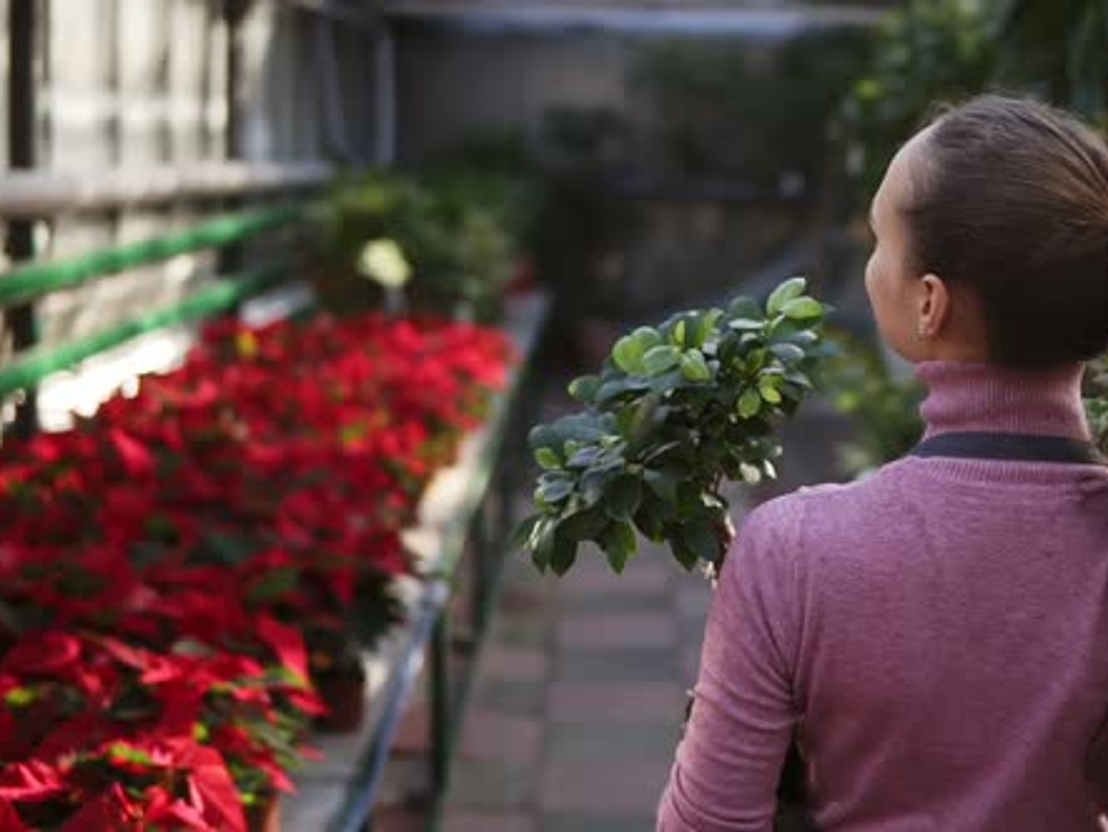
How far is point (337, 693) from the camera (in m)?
2.809
